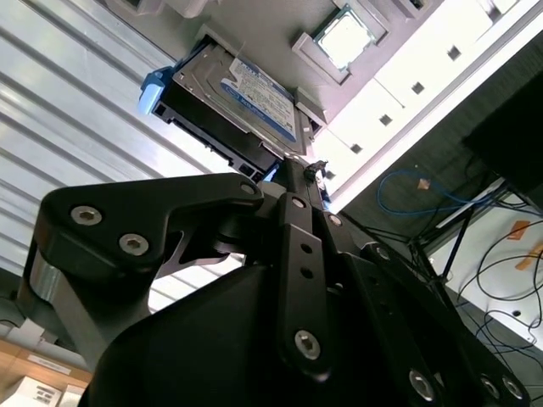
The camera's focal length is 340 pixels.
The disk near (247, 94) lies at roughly 0.213 m from the camera.
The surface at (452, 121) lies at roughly 1.163 m from the camera.
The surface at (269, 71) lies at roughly 0.295 m from the camera.
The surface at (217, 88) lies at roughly 0.186 m from the camera.
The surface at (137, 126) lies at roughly 0.333 m from the camera.
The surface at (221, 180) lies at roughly 0.111 m from the camera.
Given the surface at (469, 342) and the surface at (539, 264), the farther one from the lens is the surface at (539, 264).
